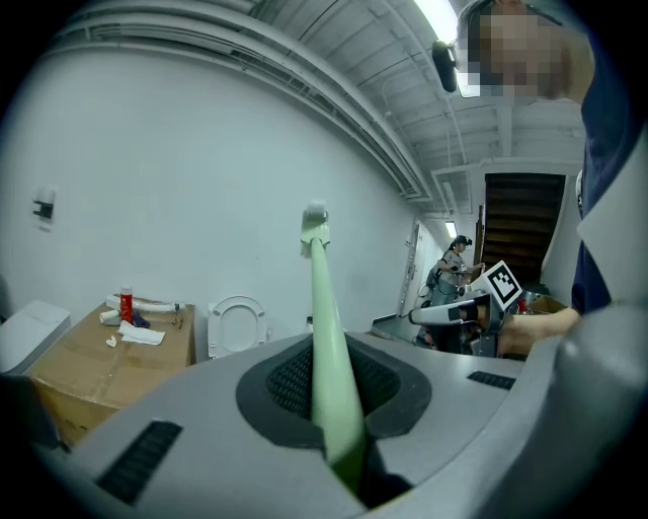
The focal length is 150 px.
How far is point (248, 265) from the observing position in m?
1.04

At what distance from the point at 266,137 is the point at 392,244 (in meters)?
2.17

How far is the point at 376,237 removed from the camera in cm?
201.2

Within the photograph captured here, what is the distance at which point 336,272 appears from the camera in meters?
1.61

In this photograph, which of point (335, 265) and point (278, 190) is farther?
point (335, 265)

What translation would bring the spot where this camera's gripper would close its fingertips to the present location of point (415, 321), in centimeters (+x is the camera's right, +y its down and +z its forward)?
(14.3, 5.0, 10.8)

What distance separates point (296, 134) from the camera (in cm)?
112.1

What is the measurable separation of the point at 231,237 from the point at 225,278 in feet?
0.93

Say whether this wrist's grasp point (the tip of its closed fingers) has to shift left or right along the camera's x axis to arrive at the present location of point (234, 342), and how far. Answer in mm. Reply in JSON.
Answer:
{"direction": "left", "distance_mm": 555}

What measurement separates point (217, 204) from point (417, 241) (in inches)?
132.10

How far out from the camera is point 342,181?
59.89 inches

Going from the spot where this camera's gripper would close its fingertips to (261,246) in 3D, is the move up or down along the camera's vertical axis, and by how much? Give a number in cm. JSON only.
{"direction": "up", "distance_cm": 14.4}

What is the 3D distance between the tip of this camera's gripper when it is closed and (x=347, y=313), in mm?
1836

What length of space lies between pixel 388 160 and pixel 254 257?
1.97 m

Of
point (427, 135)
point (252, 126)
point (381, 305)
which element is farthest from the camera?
point (381, 305)

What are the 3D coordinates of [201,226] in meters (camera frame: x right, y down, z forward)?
(-0.781, -0.209, 0.823)

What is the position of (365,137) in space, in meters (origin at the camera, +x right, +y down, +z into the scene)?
(0.472, -1.379, 1.432)

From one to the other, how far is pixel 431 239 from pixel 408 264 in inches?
57.05

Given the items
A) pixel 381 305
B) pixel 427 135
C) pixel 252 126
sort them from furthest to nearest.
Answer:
1. pixel 381 305
2. pixel 427 135
3. pixel 252 126

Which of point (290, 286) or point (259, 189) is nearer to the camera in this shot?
point (259, 189)

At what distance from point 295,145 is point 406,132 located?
1.40 m

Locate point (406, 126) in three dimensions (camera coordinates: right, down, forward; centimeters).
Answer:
(96.9, -155.0, 131.5)

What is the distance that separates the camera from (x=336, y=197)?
1496 mm

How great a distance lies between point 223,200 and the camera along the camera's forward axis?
34.73 inches

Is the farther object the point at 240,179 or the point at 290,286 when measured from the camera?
the point at 290,286

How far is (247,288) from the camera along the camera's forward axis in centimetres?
105.4

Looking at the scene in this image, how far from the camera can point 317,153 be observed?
1.28 m
